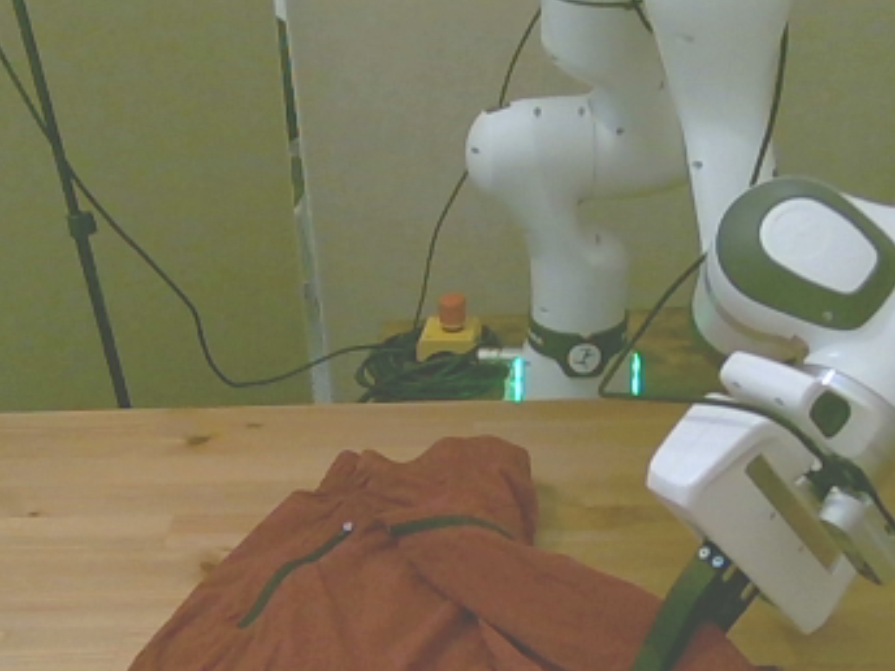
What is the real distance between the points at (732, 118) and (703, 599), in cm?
35.7
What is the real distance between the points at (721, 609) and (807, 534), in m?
0.073
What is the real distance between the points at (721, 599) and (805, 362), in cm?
15.6
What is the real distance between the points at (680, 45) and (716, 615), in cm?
38.9
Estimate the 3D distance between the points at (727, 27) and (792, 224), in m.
0.171
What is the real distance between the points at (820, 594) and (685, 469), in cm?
17.1
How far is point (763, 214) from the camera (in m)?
0.602
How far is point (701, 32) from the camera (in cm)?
67.8
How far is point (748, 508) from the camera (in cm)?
58.2
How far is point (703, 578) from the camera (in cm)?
60.9
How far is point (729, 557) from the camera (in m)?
0.603
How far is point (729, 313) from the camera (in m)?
0.638
